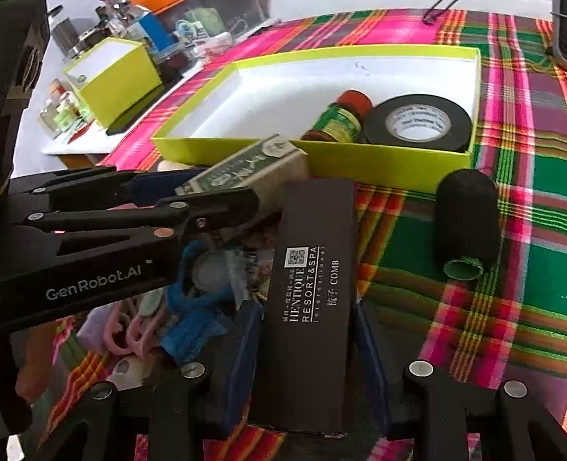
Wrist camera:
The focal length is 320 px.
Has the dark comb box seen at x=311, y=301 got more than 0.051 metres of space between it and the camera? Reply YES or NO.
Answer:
YES
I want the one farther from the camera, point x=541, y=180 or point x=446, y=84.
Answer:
Point x=446, y=84
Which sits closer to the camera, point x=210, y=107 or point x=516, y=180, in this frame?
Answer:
Point x=516, y=180
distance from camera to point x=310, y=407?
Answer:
0.090 metres
